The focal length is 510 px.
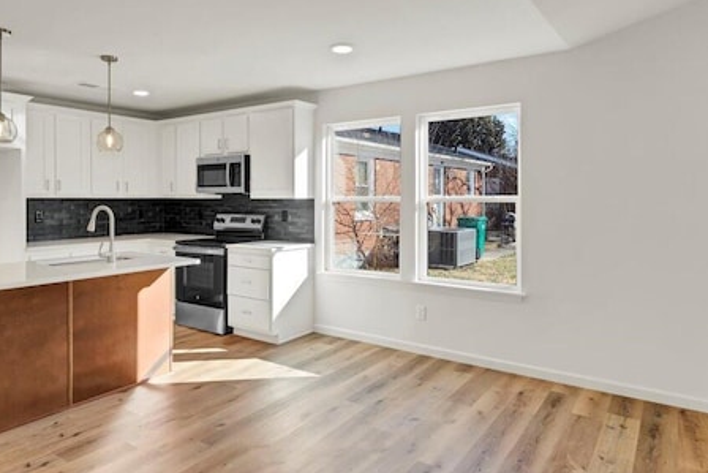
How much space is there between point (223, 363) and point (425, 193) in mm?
2181

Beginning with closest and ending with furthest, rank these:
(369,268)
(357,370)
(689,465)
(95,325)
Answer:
(689,465), (95,325), (357,370), (369,268)

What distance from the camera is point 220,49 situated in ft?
11.5

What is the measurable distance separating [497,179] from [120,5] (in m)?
2.91

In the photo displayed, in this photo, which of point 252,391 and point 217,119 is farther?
point 217,119

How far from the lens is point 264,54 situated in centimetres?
364

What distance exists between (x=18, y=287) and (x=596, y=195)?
3.65 metres

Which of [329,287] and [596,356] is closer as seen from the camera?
[596,356]

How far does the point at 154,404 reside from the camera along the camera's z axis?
3.24 meters

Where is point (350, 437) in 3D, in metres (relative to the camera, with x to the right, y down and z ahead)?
(-0.03, 1.10, 2.91)

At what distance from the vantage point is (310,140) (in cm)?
491

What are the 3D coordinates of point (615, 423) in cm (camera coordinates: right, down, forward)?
(152, 108, 321)

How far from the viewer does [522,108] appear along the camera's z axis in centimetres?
390

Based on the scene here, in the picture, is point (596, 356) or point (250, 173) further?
point (250, 173)

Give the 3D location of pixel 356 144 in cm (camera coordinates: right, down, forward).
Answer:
(1, -87, 482)

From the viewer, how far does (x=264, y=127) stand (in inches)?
192

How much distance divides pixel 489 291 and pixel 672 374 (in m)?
1.24

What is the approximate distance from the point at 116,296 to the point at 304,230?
2.13 m

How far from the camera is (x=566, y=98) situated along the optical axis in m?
3.72

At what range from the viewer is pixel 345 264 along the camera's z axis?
4.99m

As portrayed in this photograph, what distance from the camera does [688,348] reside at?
343cm

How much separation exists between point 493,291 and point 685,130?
165 cm

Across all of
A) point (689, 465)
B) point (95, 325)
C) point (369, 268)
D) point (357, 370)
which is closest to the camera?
point (689, 465)
